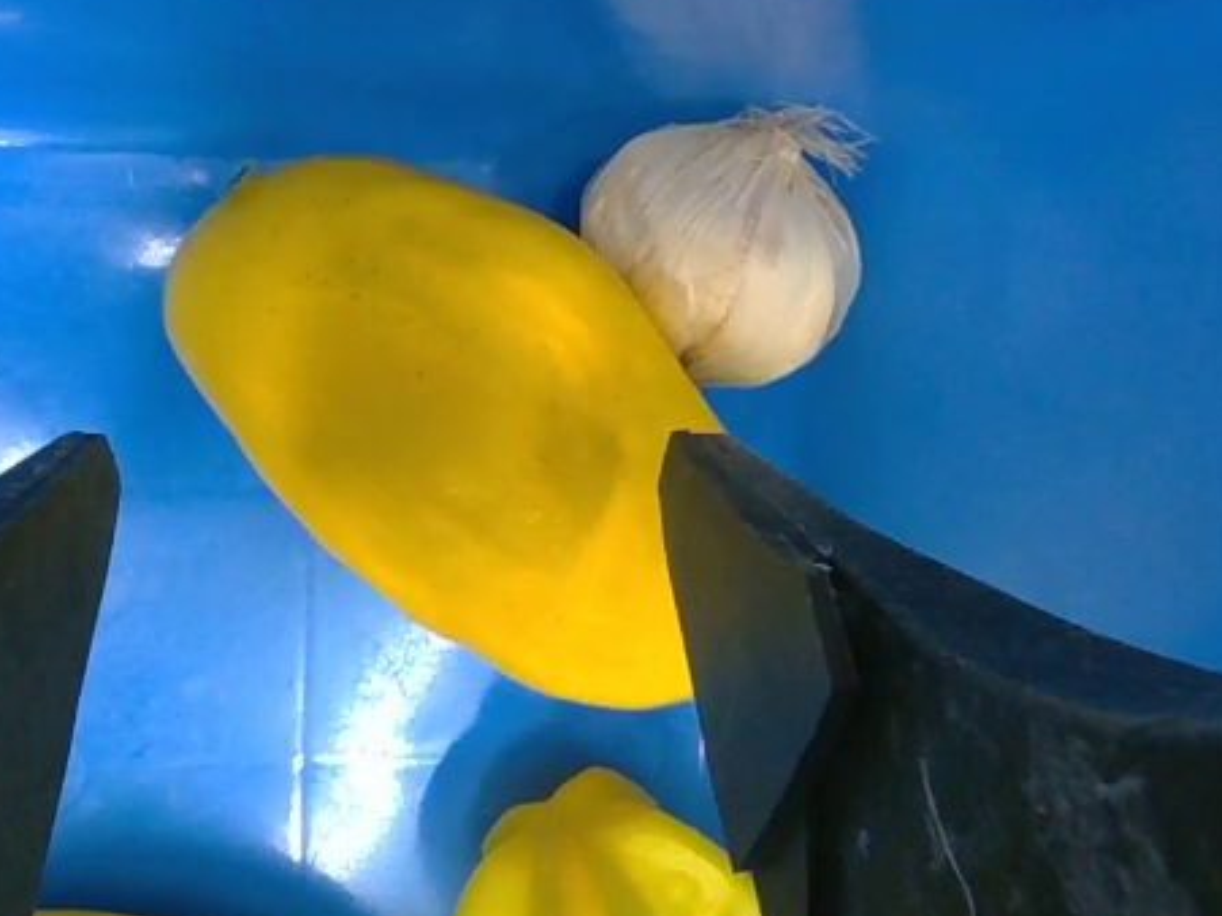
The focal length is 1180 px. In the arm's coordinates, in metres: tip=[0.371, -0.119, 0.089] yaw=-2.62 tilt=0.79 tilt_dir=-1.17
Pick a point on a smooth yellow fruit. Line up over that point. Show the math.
Smooth yellow fruit: pixel (424, 353)
Going straight down, the gripper lands at: (379, 433)
Error right in the picture ≈ 0.006 m
Error up in the picture ≈ 0.011 m
Picture right, in the arm's axes = (cos(yaw), sin(yaw)) = (cos(-2.62), sin(-2.62)) = (-0.867, -0.498)
Picture up, in the arm's axes = (-sin(yaw), cos(yaw)) = (0.498, -0.867)
Move = error right × picture right + error up × picture up = 0.006 × (-0.867, -0.498) + 0.011 × (0.498, -0.867) = (0.000, -0.013) m
New position = tip + move = (0.371, -0.119) + (0.000, -0.013) = (0.371, -0.132) m
Length of the move = √(0.000² + (-0.013)²) = 0.013 m
Already lined up (within 0.02 m)? 0.013 < 0.02, so yes
